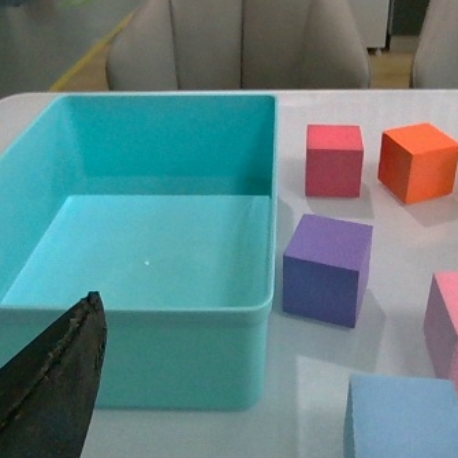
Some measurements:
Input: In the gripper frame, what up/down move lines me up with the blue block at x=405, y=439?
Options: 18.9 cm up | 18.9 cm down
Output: 18.9 cm down
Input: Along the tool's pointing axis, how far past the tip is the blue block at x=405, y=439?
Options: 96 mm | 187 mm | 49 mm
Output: 96 mm
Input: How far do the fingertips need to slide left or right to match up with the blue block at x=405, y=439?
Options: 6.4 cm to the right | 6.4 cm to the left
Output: 6.4 cm to the right
